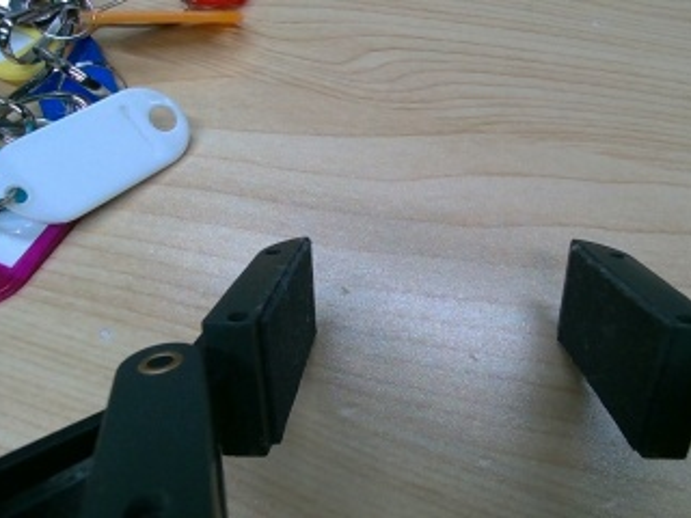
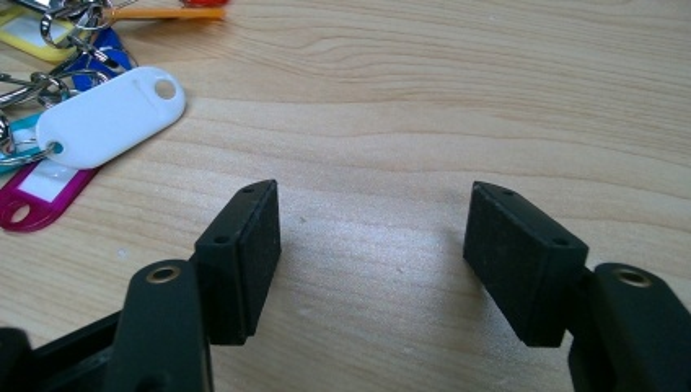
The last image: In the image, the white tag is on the left.
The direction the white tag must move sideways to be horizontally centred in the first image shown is right.
